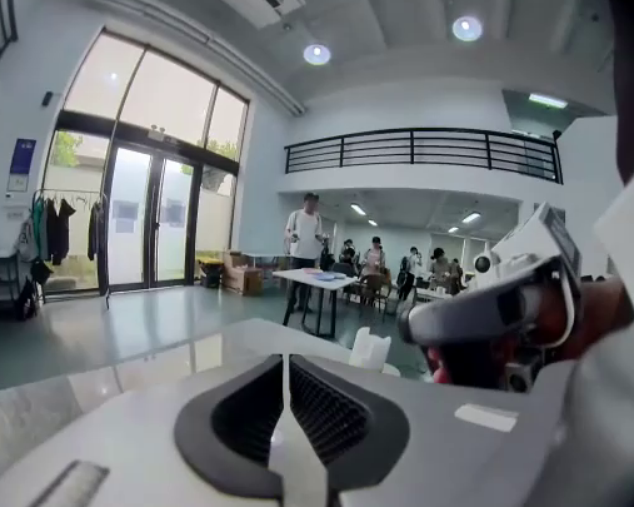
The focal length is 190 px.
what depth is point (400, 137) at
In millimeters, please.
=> It's about 3497 millimeters away.
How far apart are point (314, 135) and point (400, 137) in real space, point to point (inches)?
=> The distance is about 81.9 inches.
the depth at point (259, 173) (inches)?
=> Around 160.8 inches.
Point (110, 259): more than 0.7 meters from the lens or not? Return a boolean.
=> true
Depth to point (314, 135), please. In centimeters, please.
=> The camera is 441.9 centimeters from point (314, 135).
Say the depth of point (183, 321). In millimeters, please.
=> Approximately 1826 millimeters.
